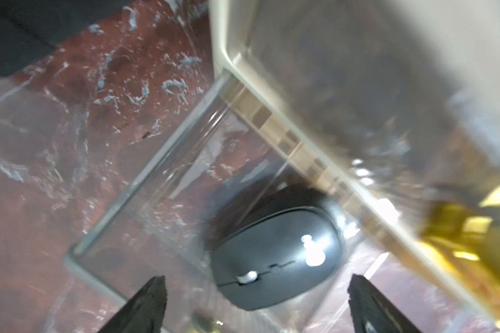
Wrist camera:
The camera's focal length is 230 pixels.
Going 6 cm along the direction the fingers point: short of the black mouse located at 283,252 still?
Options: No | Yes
No
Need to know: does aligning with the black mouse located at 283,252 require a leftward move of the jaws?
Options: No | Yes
No
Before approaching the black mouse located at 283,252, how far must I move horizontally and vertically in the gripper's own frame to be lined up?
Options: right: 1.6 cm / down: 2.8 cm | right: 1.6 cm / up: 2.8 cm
right: 1.6 cm / down: 2.8 cm
